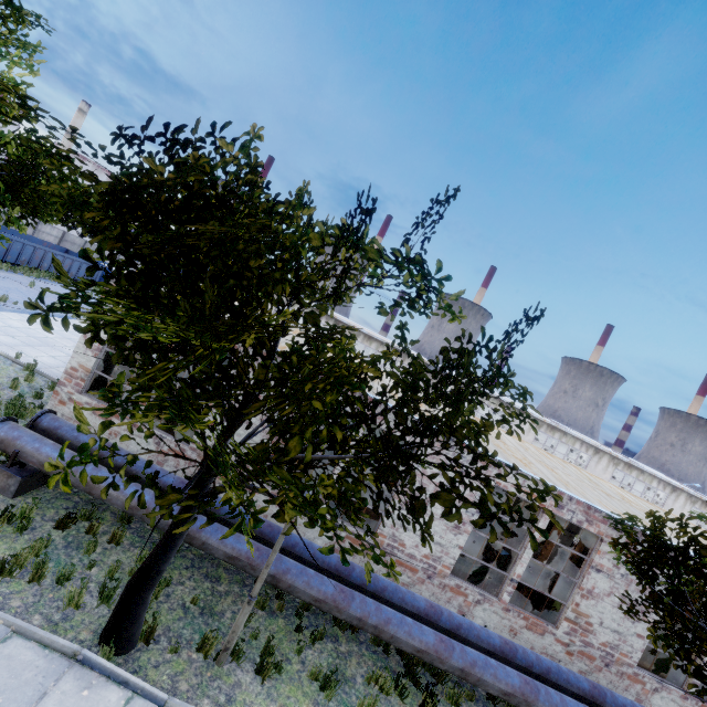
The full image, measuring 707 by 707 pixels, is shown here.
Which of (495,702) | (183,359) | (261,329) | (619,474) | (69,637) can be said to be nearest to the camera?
(261,329)

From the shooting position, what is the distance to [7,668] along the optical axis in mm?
4852

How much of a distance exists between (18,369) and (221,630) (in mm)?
12307

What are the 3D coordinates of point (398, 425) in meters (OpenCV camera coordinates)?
(0.51, 0.82, 4.00)

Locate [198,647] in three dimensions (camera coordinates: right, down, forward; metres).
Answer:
(-2.73, 5.18, 6.22)

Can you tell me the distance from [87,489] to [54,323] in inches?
677

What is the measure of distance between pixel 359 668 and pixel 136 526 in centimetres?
595

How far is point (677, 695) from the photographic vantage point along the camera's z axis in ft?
35.2

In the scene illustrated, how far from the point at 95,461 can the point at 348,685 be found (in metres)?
6.91

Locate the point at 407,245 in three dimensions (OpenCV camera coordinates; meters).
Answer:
(0.65, -1.30, 4.28)

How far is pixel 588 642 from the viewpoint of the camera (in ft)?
35.2

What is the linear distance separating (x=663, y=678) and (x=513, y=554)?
7874 millimetres

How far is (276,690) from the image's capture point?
627 cm

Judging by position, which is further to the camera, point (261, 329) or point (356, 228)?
point (356, 228)

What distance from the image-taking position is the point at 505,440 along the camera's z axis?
46.7 ft

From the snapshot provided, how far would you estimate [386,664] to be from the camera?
26.1 feet

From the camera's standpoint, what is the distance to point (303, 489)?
3.88 metres

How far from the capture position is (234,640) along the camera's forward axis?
20.4 feet

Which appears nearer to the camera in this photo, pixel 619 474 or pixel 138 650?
pixel 138 650

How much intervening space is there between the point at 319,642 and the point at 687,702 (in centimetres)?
1209

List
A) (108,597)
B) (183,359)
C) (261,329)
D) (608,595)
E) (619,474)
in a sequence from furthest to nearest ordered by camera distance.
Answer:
1. (619,474)
2. (608,595)
3. (108,597)
4. (183,359)
5. (261,329)

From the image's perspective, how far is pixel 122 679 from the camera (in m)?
5.28

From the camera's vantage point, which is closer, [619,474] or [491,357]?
[491,357]
